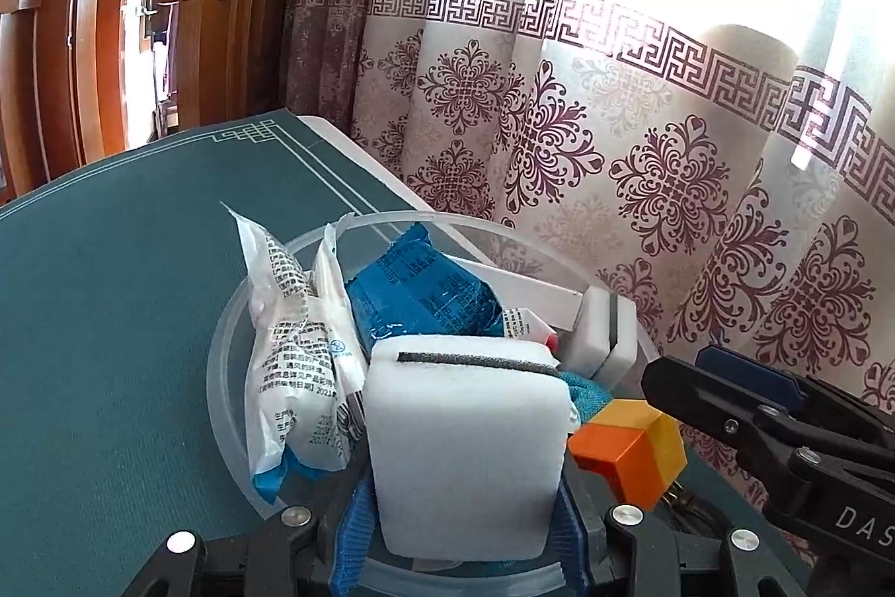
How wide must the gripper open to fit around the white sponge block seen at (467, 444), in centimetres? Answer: 4.4
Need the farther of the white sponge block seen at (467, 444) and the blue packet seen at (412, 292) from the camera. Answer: blue packet
